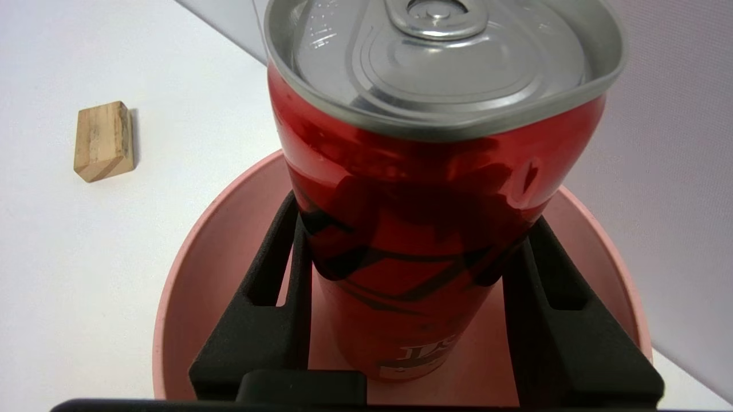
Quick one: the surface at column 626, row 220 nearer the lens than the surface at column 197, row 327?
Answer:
no
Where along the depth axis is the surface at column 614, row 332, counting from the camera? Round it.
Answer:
8 centimetres
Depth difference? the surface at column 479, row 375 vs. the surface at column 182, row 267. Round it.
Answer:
5 centimetres
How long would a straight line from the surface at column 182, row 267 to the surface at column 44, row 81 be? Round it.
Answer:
32 centimetres
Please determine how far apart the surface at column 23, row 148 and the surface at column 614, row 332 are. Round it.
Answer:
37 centimetres
